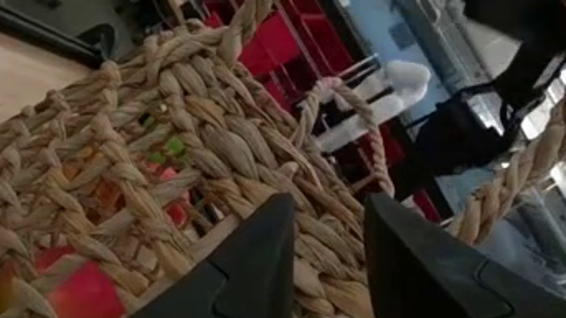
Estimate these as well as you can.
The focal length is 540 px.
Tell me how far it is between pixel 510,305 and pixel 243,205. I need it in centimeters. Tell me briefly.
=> Roughly 10.8 centimeters in a straight line.
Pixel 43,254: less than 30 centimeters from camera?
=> yes
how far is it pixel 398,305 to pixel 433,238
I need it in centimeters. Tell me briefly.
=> About 1.2 centimeters, straight-line.
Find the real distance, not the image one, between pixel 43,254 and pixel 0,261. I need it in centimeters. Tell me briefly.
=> Around 1.3 centimeters.
